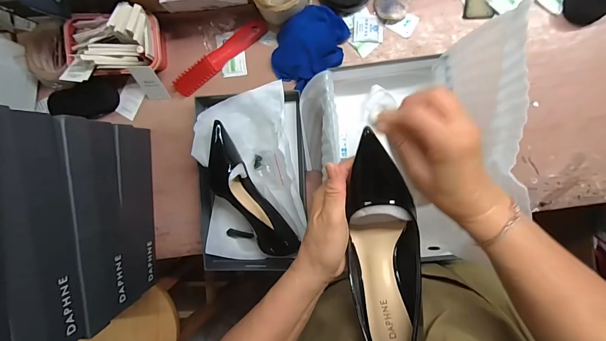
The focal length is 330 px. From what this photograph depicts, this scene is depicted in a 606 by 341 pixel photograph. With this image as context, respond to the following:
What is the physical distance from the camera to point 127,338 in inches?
28.29

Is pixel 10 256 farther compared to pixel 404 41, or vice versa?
pixel 404 41

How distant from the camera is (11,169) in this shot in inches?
14.25

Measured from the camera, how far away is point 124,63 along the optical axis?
0.56 m

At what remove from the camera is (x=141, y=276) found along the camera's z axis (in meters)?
0.58

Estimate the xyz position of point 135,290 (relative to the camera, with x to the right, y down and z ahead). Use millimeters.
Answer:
(-281, 202, 561)

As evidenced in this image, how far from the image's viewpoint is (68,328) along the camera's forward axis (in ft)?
1.36

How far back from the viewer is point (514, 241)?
28.6cm

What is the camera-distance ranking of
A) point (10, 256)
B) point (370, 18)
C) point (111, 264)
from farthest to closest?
1. point (370, 18)
2. point (111, 264)
3. point (10, 256)

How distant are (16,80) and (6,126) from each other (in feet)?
1.02

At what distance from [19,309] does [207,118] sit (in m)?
0.34

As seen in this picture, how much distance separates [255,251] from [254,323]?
267 mm

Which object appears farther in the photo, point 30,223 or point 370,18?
point 370,18

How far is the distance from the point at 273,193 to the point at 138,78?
0.31m

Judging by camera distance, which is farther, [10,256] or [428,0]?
[428,0]

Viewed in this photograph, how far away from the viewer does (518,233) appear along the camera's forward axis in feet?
0.94

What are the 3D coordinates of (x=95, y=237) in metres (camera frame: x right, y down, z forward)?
(-0.292, 0.095, 0.469)

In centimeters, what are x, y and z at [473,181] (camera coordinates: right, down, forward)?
(14.4, 0.9, 27.7)

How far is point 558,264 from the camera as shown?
28.3 cm

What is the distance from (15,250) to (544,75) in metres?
0.76

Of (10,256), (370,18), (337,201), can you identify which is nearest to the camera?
(337,201)

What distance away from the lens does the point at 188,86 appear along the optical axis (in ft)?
1.95

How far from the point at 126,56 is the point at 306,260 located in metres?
0.47
